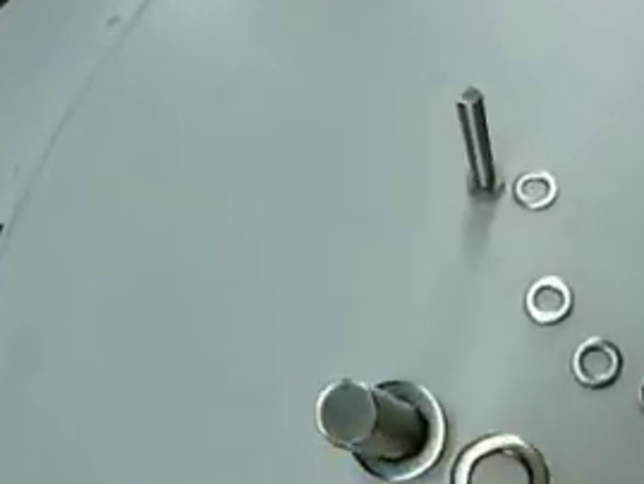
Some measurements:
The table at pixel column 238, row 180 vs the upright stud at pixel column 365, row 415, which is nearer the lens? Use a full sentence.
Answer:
Out of the table at pixel column 238, row 180 and the upright stud at pixel column 365, row 415, closest to the camera is the upright stud.
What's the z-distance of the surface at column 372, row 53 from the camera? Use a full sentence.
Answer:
Seen from the camera, the surface at column 372, row 53 lies at a depth of 28.0 centimeters.
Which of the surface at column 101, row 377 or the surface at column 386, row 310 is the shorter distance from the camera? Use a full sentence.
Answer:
Checking the surface at column 101, row 377 against the surface at column 386, row 310, the one with less depth is the surface at column 386, row 310.
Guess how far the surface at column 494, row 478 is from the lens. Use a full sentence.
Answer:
The surface at column 494, row 478 is at a depth of 16.2 centimeters.
